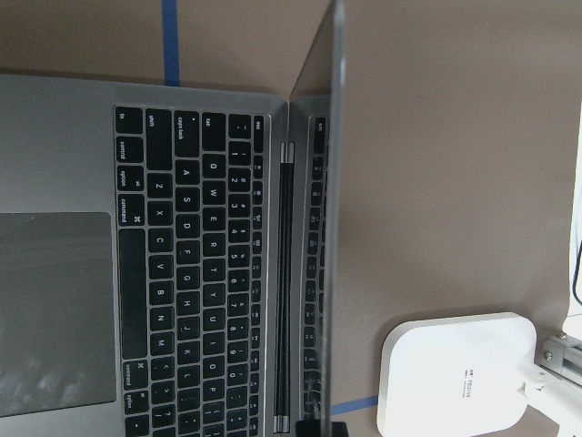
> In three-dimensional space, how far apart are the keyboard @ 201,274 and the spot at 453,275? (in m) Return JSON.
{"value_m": 0.233}
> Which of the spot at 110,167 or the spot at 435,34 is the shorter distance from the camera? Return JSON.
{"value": "spot at 110,167"}
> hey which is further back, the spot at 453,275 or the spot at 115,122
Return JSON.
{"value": "spot at 453,275"}
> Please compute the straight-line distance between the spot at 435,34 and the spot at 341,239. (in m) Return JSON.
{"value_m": 0.189}
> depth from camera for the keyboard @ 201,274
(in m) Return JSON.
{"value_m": 0.307}
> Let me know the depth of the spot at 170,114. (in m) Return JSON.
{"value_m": 0.286}
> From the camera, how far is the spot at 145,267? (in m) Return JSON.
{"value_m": 0.293}
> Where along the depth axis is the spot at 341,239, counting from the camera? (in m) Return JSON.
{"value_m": 0.351}
